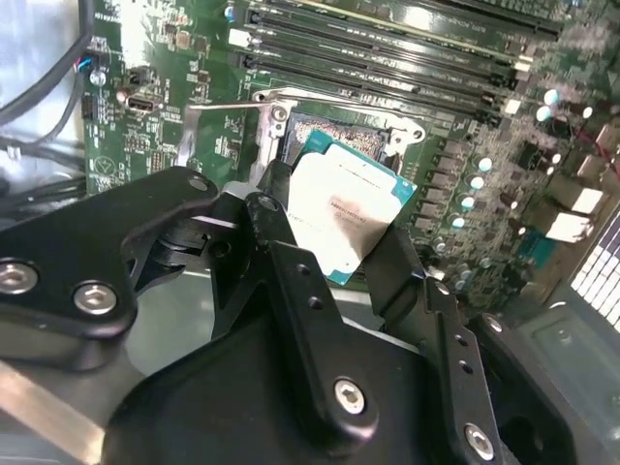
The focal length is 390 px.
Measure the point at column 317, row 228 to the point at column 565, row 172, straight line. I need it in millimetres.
184
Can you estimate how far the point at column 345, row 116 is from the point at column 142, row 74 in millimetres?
113
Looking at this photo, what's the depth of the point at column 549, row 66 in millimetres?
215
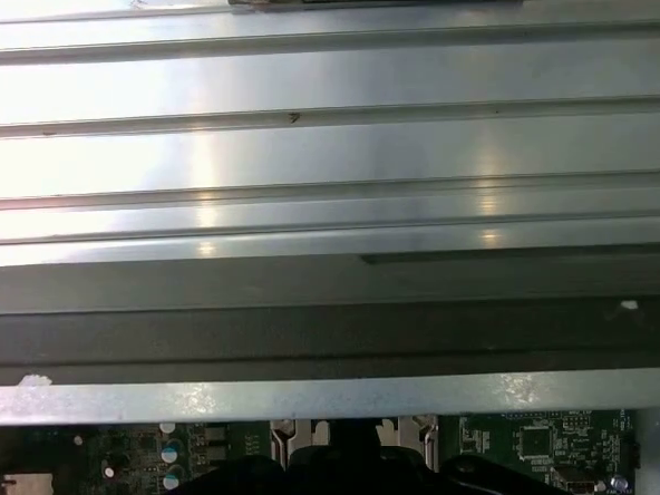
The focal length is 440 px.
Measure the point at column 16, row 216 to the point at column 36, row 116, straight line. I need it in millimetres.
57
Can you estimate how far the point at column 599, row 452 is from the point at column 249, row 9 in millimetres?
297
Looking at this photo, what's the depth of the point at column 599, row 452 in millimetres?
224
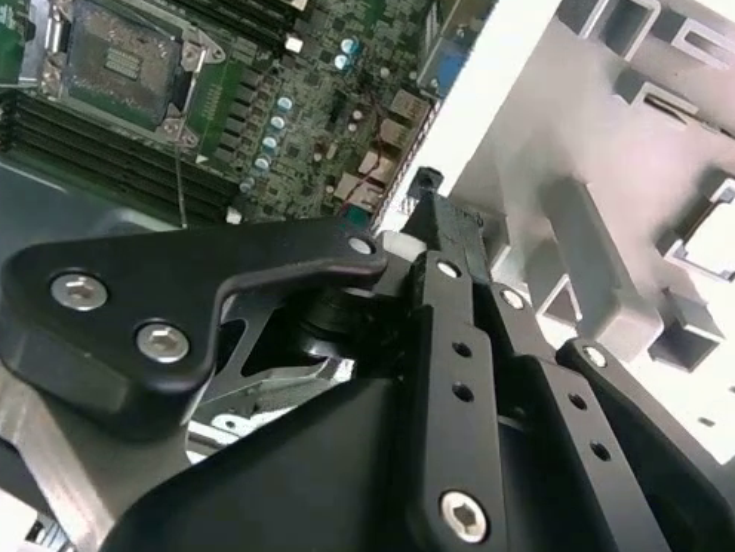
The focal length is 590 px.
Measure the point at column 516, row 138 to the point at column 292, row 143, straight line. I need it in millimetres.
136
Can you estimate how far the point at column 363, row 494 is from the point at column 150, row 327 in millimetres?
34
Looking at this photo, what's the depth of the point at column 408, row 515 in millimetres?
64
